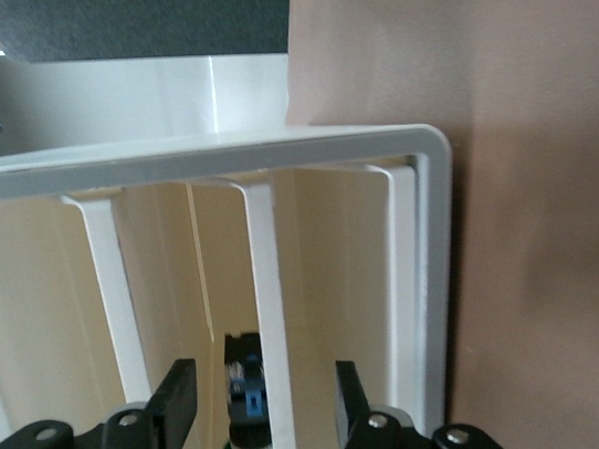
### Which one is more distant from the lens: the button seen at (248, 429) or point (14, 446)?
The button seen at (248, 429).

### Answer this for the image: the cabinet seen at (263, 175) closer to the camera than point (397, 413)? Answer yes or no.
No.

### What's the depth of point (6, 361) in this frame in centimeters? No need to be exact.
19 centimeters.

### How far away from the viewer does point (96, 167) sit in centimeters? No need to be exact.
17 centimeters.

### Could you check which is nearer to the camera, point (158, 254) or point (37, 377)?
Point (37, 377).

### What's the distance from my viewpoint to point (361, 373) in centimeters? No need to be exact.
29 centimeters.

